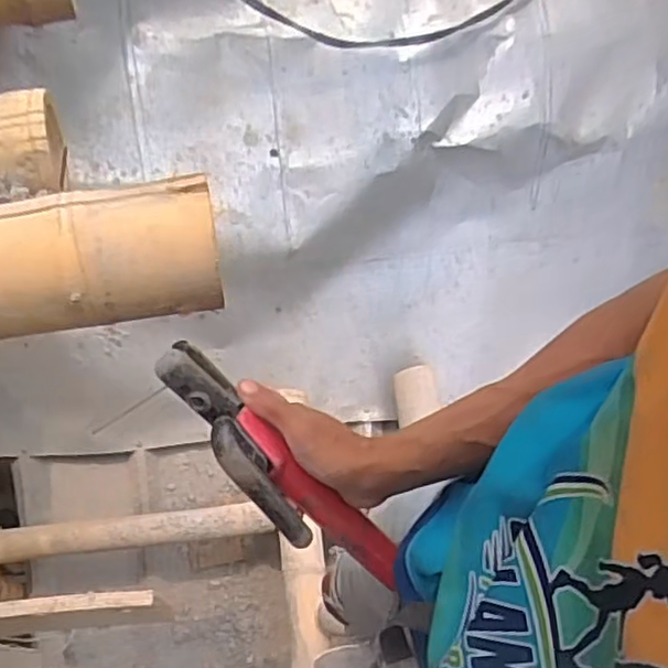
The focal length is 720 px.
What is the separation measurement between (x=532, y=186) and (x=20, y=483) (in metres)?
1.257

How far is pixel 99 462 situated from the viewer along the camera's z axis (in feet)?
5.164

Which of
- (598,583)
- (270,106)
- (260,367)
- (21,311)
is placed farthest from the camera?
(260,367)

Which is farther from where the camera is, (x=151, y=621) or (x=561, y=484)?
(x=151, y=621)

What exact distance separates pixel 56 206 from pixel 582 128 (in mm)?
1201

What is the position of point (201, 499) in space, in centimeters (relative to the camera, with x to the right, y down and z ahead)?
(-30.8, 38.7, 157.9)

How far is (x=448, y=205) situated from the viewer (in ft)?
5.019

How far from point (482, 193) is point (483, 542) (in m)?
1.199

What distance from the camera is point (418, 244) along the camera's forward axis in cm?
155.7

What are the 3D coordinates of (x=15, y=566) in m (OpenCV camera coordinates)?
(-0.688, 0.502, 1.429)

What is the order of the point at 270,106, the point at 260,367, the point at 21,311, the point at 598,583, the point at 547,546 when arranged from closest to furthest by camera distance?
the point at 598,583 → the point at 547,546 → the point at 21,311 → the point at 270,106 → the point at 260,367

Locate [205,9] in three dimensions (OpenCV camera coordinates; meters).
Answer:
(-0.232, -0.539, 1.359)

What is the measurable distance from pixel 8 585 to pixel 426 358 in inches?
40.59

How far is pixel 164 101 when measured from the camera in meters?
1.350

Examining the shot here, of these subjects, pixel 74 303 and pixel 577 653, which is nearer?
pixel 577 653

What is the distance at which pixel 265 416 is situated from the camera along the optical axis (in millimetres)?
509

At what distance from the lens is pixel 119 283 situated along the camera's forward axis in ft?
1.909

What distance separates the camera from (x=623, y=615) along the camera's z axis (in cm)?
28.7

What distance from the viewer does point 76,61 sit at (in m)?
1.253

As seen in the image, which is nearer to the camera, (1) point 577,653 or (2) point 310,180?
(1) point 577,653

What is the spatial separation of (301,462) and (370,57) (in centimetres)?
108.6

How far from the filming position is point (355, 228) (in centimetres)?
149.9

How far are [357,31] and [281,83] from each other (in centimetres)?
17.6
